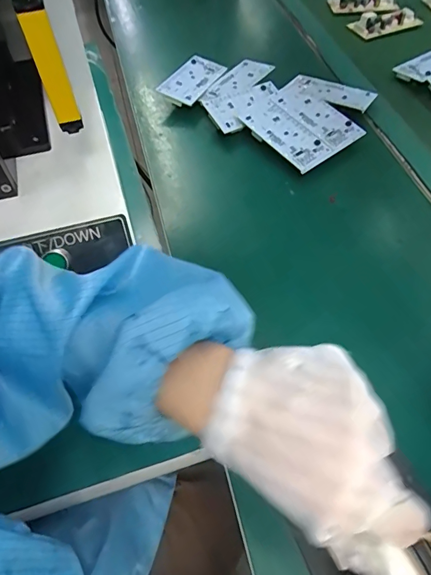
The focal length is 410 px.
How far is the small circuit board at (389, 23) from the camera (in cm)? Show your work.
Opposite edges: (350, 30), (414, 12)
True span ~ 11.2 cm
Span in pixels = sqrt((414 - 350)**2 + (30 - 12)**2) = 66 px
Depth = focal length * true span / span in pixels = 410 * 11.2 / 66 = 69.6 cm
